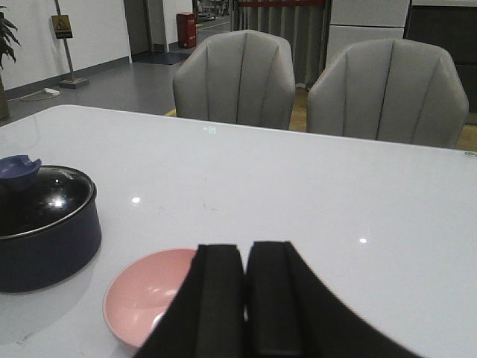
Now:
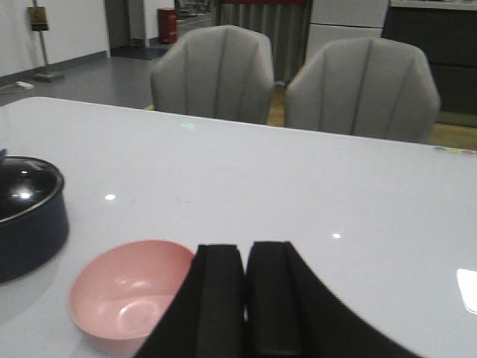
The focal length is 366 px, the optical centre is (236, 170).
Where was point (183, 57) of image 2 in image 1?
[204, 62]
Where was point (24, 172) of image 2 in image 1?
[57, 181]
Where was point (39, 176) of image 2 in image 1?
[71, 185]
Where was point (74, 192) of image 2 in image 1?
[105, 200]
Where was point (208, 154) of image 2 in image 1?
[232, 160]
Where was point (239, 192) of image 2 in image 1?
[264, 198]
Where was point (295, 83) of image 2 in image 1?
[317, 87]
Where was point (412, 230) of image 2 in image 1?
[442, 238]
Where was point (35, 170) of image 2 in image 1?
[68, 179]
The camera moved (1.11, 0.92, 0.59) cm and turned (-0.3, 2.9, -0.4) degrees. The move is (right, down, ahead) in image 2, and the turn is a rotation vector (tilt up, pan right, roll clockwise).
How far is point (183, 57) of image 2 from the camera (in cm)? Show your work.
Match in image 1: (204, 62)
Lens distortion: small
Corrected for the turn = (204, 62) rotated by (0.3, -2.9, 0.4) degrees = (186, 59)
Disparity in x = 186 - 183 = 3 px, too small to triangulate
Depth ≈ 141.1 cm
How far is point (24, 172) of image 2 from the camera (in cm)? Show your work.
Match in image 1: (57, 181)
Lens distortion: small
Corrected for the turn = (57, 181) rotated by (0.3, -2.9, 0.4) degrees = (33, 178)
Disparity in x = 33 - 24 = 9 px, too small to triangulate
Depth ≈ 50.6 cm
